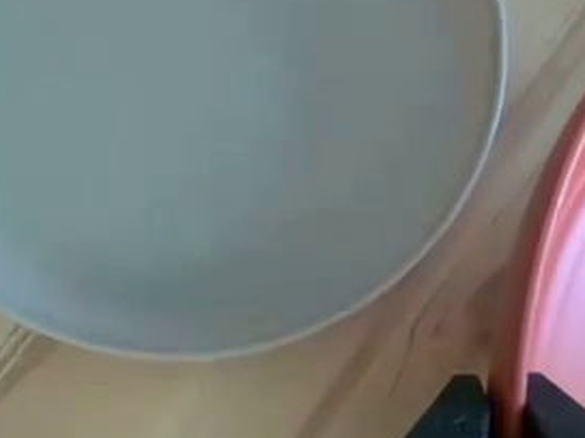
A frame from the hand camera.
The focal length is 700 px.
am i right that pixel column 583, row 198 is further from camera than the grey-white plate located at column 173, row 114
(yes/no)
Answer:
no
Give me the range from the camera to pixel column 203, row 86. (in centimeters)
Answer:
The depth is 23.9 cm.
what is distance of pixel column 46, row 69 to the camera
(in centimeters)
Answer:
It's about 24.4 cm away.
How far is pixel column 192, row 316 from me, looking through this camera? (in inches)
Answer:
Roughly 8.7 in.
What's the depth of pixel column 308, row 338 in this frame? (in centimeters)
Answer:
It's 22.4 cm away.
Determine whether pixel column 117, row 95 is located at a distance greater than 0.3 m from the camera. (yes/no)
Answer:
no
